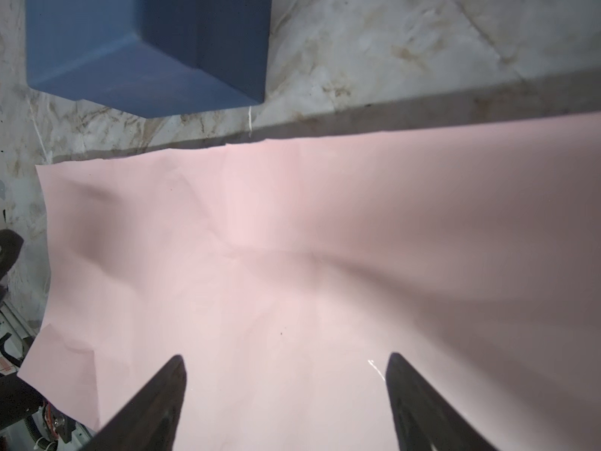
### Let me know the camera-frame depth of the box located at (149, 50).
3.7 inches

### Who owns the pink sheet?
The photo can't tell me who owns it.

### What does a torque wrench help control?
It helps control how tightly a bolt or nut is fastened.

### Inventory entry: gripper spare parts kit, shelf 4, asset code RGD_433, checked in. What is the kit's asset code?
The kit's asset code is RGD_433.

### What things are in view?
A pink sheet, a blue block-like object, a marbled surface, dark gripper fingers and some cables.

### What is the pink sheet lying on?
It is lying on a grey marbled surface.

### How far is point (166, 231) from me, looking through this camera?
7.8 inches

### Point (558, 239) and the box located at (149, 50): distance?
6.4 inches

